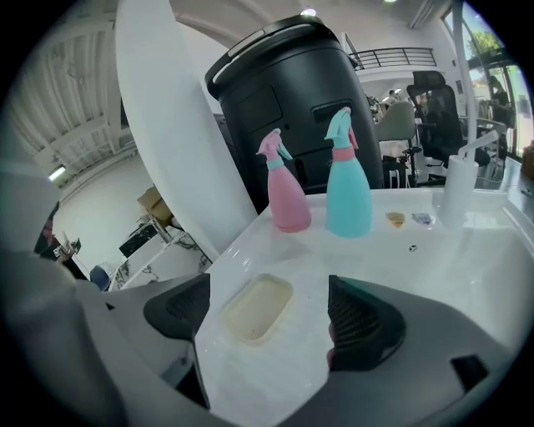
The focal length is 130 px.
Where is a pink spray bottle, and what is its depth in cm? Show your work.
Position in the image: (284, 188)
Opposite edges: (266, 135), (297, 231)
Size in the image = sqrt((297 - 266)^2 + (231 - 135)^2) = 101 px
Actual size ≈ 19.7 cm
Depth = focal length * actual size / size in the image = 130 * 19.7 / 101 = 25.4 cm
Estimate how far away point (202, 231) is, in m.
0.37
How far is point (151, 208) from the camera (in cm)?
112.4
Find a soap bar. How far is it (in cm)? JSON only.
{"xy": [257, 306], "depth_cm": 15.2}
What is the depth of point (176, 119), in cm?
27.8
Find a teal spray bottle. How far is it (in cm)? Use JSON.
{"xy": [348, 179], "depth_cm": 15.9}
